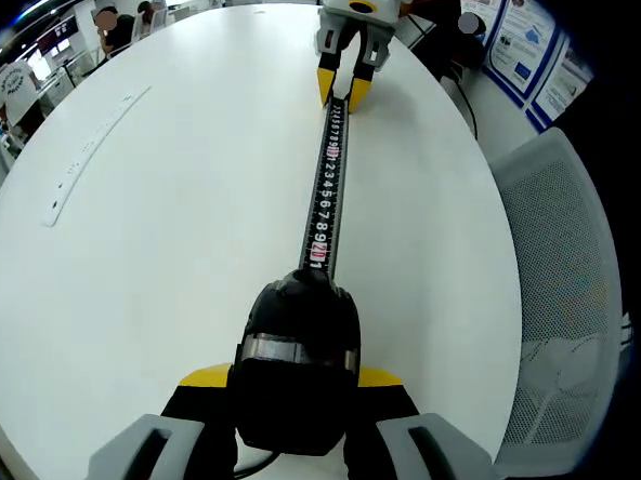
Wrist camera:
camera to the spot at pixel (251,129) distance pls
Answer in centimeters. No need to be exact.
22 cm.
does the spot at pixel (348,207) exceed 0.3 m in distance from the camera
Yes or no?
no
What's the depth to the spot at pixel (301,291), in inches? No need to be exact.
It's 3 in away.
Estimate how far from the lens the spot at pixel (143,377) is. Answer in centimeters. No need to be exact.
The spot at pixel (143,377) sits about 11 cm away.
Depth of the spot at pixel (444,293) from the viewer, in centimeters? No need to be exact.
About 17 cm from the camera.
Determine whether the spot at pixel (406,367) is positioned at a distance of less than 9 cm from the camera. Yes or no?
no
